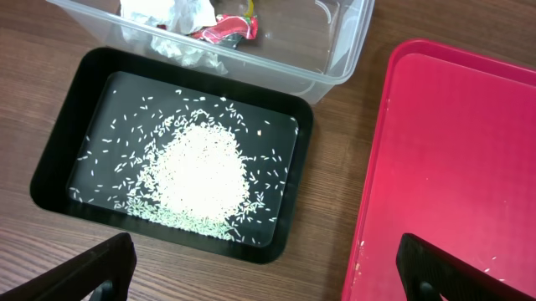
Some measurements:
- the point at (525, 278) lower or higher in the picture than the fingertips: lower
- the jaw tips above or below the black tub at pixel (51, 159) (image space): below
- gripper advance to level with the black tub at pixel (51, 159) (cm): 19.3
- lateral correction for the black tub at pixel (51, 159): left
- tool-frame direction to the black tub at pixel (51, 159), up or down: down
